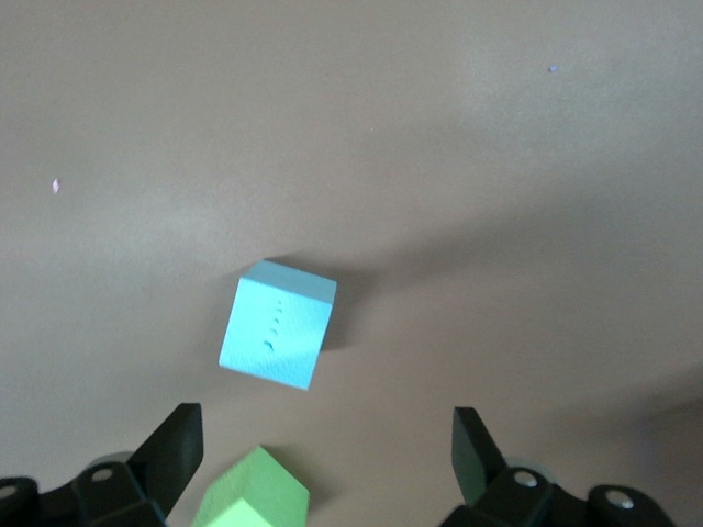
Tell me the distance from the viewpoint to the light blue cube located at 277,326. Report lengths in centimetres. 26.4 centimetres.
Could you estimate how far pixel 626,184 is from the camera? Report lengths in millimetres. 308 millimetres.
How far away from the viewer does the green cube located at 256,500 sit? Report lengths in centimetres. 30.0 centimetres.
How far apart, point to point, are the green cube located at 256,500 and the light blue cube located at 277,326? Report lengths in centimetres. 13.5 centimetres.
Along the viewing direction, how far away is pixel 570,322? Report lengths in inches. 12.9 inches.
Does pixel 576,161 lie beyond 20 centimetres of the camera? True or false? True.
